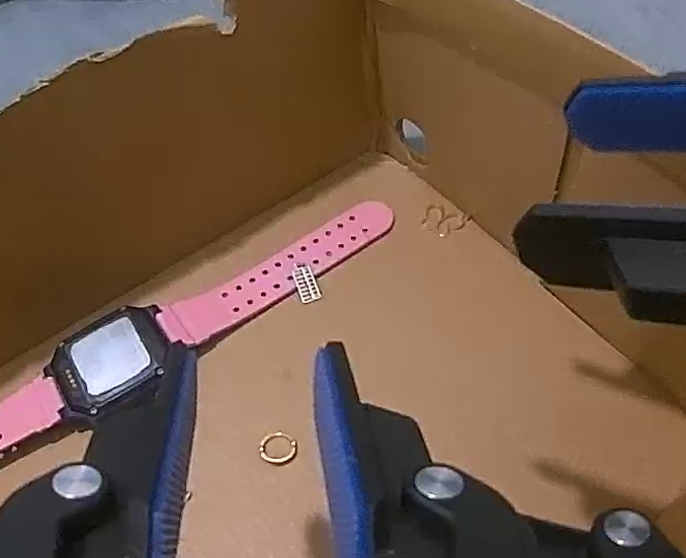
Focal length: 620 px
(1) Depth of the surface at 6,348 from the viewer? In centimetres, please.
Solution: 22.4 cm
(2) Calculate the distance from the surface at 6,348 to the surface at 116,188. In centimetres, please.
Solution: 8.2 cm
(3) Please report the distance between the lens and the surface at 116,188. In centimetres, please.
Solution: 21.3 cm
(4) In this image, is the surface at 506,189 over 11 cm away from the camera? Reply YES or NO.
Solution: YES
